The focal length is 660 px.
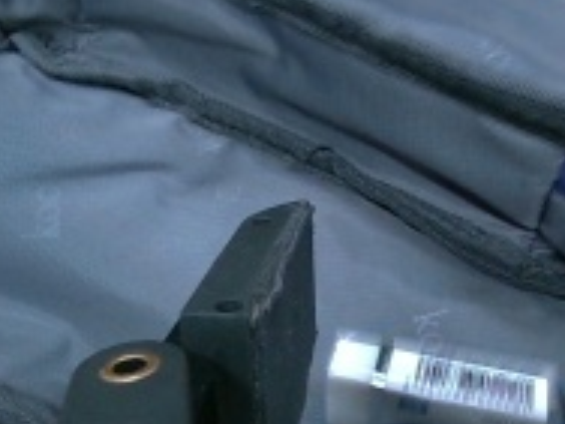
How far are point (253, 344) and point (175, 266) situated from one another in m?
0.095

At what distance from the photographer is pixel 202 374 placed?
74 mm

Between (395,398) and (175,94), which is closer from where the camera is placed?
(395,398)

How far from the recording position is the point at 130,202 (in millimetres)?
176

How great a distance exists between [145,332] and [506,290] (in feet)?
0.279

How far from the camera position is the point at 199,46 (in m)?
0.187

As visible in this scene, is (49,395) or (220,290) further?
(49,395)

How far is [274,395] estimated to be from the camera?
0.079 m

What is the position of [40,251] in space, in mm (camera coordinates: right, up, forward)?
(-56, -9, 167)

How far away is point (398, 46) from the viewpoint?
143 mm

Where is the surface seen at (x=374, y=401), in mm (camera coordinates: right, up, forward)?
(18, -38, 128)

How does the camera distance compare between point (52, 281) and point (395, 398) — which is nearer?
point (395, 398)

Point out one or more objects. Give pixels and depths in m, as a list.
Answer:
- white eraser (440, 395): 0.122 m

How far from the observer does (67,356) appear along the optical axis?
0.149 metres

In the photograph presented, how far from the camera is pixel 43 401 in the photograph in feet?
0.438

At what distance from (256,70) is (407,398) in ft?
0.319

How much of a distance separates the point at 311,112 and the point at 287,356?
0.332ft

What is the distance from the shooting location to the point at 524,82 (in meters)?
0.128
